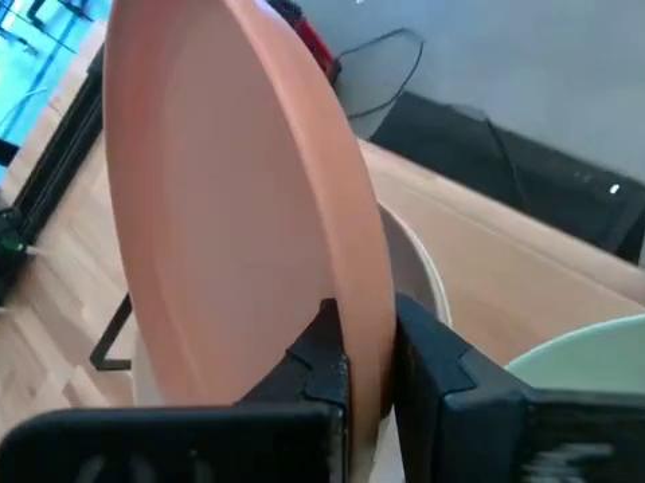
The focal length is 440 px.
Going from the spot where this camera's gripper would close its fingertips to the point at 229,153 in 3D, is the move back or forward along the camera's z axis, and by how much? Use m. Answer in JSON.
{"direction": "forward", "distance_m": 0.049}

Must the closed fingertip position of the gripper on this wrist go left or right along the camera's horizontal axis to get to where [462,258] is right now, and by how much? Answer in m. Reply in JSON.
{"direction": "right", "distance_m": 0.061}

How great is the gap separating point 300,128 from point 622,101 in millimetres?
1326

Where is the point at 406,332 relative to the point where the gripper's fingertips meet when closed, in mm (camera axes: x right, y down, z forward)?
(5, -1, -24)

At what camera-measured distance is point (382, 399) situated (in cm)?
8.4

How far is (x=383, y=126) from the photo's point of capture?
85.4 cm

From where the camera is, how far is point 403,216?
0.243 meters

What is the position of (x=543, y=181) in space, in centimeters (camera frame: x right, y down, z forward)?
(35.5, -9.6, 69.8)

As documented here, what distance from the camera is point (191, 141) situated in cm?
17.9

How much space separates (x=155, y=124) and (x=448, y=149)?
0.671 metres

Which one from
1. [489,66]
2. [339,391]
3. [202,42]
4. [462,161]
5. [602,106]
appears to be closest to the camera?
[339,391]

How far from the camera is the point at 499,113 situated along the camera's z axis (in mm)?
1248

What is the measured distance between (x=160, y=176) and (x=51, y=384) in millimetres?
508

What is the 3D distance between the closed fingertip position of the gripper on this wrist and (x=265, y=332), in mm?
68

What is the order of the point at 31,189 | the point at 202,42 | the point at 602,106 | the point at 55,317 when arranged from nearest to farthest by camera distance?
1. the point at 202,42
2. the point at 55,317
3. the point at 31,189
4. the point at 602,106

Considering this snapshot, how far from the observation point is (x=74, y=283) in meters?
0.597

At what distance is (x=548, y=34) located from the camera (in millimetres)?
1233

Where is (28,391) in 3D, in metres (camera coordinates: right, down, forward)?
(-0.397, 0.203, 0.584)

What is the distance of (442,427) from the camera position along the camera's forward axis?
0.219 feet

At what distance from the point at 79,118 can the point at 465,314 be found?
2.210ft

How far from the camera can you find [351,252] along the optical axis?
0.081 metres

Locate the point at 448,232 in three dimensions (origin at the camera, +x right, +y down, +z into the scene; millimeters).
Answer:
(66, -5, 230)

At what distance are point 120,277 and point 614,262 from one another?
533 millimetres

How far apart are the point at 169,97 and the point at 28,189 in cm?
63.2

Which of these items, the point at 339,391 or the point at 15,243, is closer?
the point at 339,391

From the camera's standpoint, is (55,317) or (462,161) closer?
(55,317)
